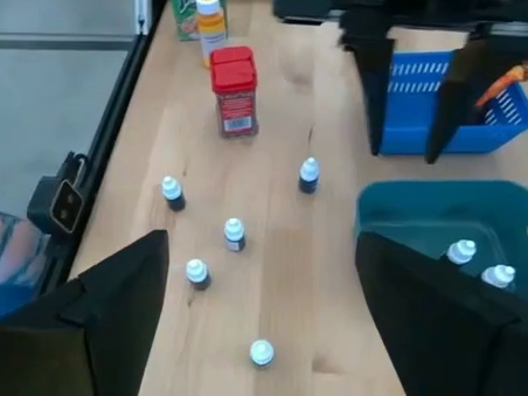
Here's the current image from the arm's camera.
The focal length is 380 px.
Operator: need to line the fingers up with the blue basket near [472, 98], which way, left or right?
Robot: Easy: right.
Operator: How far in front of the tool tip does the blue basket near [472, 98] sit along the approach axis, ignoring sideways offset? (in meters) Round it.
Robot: Looks like 0.13 m.
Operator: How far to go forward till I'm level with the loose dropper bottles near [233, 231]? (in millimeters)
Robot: It's 212 mm.
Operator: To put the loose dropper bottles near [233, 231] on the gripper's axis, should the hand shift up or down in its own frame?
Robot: Move down.
